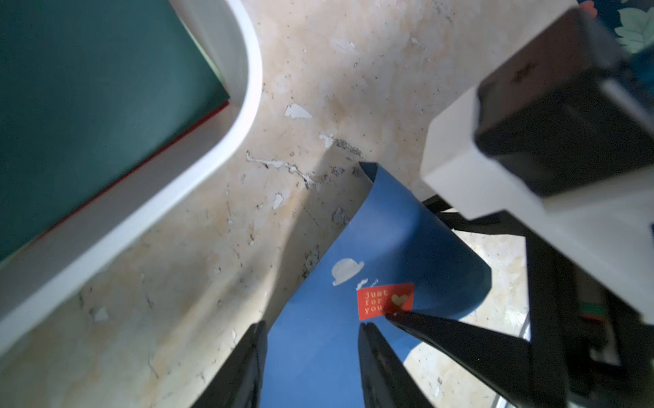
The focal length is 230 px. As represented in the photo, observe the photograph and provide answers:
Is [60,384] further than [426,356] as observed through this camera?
No

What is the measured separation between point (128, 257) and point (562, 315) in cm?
20.8

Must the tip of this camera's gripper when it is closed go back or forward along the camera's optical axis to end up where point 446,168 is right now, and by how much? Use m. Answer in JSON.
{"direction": "back", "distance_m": 0.023}

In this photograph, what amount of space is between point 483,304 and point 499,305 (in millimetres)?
24

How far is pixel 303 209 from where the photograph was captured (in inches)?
6.41

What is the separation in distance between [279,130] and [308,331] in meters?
0.129

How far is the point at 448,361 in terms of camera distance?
0.643 feet

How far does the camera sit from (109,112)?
10.0cm

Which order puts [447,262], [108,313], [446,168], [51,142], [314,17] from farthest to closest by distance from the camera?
[314,17] → [447,262] → [108,313] → [51,142] → [446,168]

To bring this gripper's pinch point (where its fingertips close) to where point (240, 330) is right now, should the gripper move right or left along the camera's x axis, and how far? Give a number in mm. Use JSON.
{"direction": "left", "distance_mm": 48}

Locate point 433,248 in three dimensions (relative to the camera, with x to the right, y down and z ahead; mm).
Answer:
(75, 26, 147)

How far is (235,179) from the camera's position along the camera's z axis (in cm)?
14.9

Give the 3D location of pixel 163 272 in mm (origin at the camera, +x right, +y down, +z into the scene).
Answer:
(-88, 36, 131)

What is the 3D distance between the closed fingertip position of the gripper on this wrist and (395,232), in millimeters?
73

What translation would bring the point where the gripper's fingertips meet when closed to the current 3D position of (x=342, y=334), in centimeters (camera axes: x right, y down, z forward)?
(1.7, 3.1, 5.6)

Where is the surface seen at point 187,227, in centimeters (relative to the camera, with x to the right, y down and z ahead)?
(-7.8, 1.3, 13.7)

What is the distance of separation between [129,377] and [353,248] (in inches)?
5.39

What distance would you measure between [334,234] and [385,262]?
4.2 centimetres

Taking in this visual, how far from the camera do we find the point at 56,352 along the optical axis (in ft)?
0.368

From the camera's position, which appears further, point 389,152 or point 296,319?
point 389,152

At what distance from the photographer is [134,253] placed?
0.127 m

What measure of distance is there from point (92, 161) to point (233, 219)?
70 mm

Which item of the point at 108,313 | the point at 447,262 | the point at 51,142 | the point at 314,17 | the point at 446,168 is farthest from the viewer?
the point at 314,17

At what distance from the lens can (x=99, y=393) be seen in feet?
0.382

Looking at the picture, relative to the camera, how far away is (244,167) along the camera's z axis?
0.498 feet

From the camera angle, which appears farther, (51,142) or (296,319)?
(296,319)

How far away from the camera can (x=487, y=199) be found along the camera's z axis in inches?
2.88
